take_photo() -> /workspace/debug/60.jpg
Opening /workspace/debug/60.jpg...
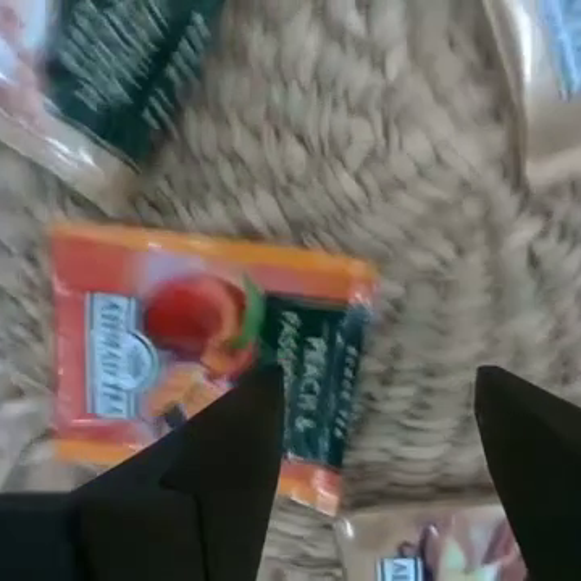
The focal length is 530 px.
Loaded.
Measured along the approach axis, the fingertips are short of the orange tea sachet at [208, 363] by 1.7 centimeters.
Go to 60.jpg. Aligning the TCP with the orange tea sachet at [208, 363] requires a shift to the left.
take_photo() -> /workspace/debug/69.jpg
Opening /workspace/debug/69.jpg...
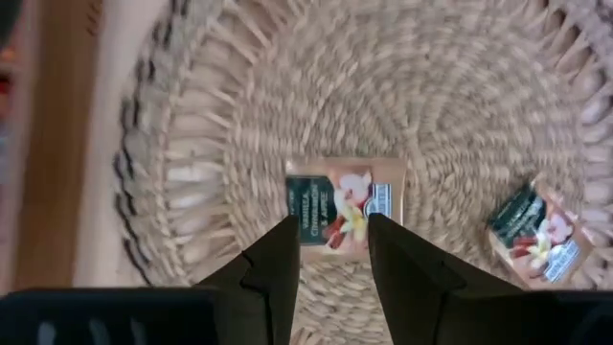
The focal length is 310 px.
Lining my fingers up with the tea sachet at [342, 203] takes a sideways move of 1.0 centimeters to the right.
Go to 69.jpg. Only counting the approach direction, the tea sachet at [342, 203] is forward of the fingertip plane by 7.9 centimeters.
